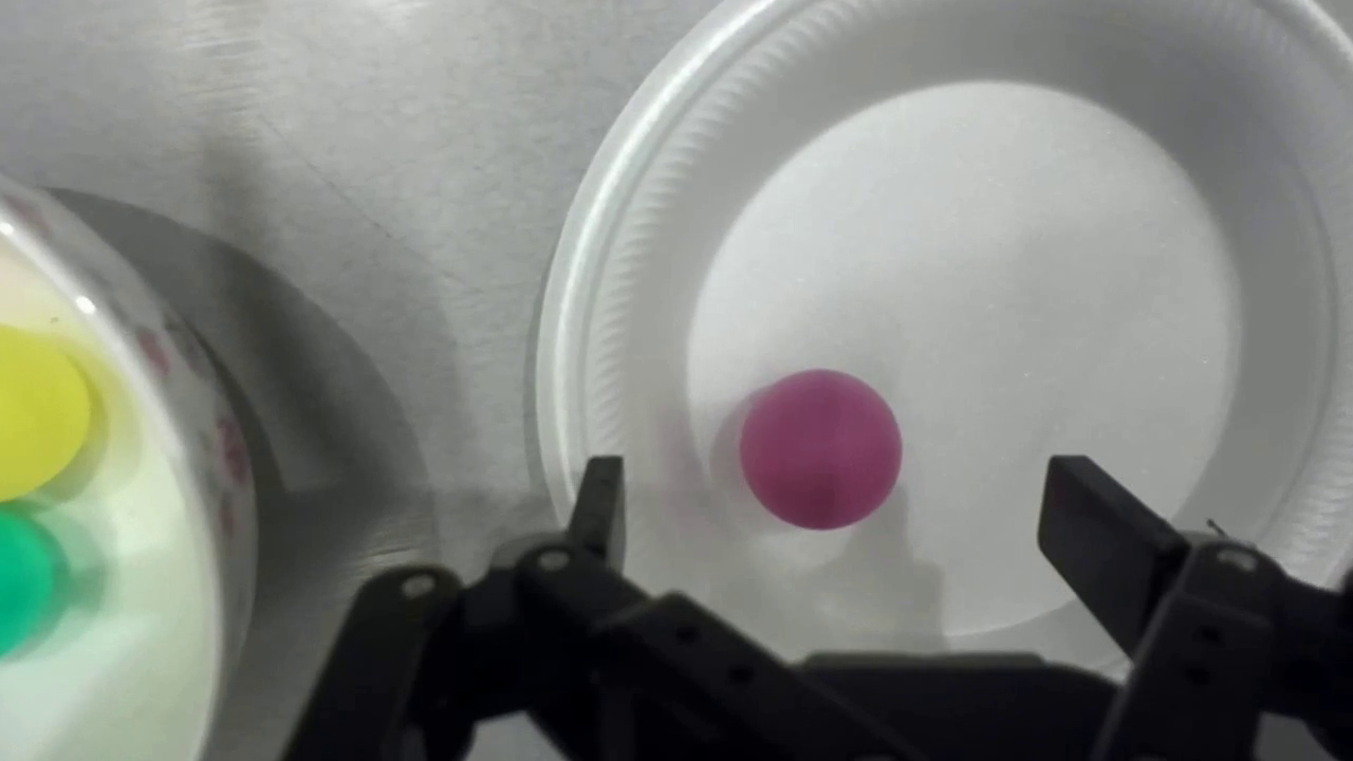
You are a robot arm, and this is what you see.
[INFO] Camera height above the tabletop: 204mm
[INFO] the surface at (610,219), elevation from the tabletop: 18mm
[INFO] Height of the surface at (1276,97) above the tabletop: 26mm
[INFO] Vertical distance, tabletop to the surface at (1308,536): 20mm
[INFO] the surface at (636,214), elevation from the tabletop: 18mm
